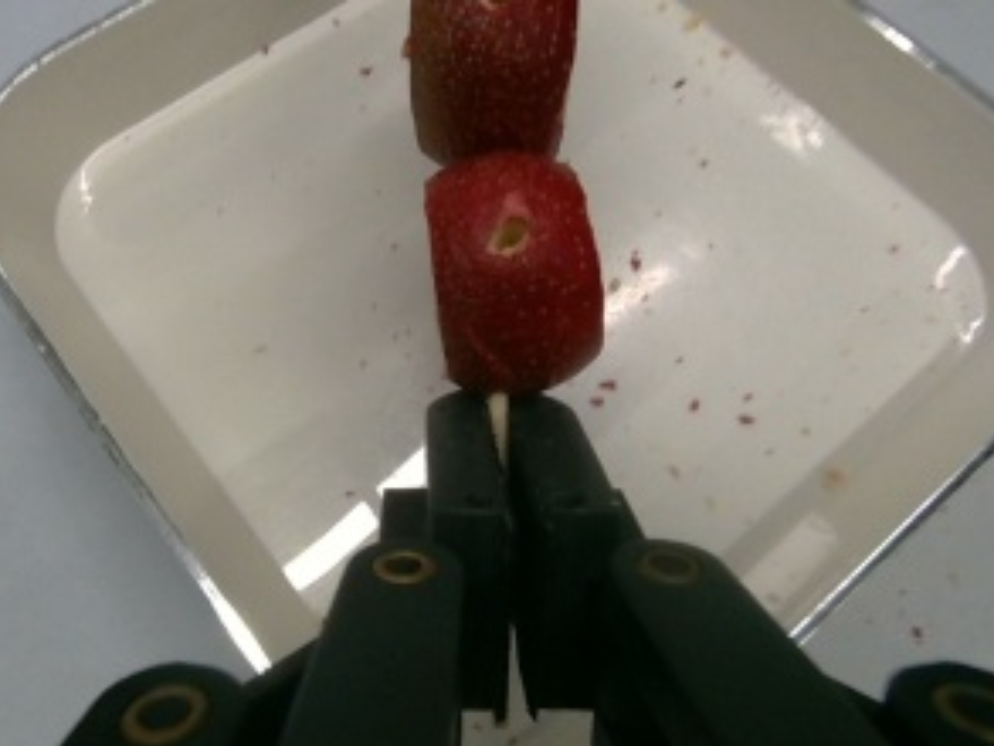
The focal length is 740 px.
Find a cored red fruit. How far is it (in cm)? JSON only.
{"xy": [510, 228], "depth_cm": 8.5}
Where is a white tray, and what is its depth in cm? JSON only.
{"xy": [859, 262], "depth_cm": 13.4}
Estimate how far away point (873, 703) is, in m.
0.059
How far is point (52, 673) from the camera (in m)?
0.112
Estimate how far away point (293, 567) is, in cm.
11.5
